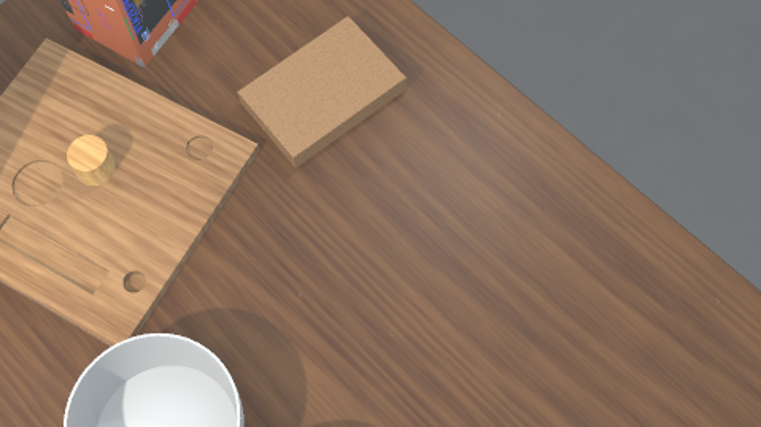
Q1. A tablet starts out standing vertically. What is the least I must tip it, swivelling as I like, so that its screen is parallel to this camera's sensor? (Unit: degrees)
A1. 67

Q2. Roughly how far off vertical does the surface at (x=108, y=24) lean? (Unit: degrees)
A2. 0

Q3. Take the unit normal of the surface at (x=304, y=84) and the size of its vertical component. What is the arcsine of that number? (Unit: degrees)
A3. 90

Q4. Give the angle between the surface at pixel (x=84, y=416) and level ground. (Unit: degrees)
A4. 82

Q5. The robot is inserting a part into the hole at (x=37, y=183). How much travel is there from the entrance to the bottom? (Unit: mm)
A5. 3

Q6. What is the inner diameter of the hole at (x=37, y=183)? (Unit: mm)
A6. 39

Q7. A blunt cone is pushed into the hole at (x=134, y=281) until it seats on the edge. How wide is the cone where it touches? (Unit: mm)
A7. 17

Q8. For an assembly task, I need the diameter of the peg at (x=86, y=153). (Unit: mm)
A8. 30

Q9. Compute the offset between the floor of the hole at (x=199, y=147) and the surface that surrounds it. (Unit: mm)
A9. 3

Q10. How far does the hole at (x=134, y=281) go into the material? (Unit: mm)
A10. 8

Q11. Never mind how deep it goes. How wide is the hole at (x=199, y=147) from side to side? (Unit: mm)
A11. 21

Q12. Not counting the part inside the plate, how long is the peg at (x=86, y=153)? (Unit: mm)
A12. 27

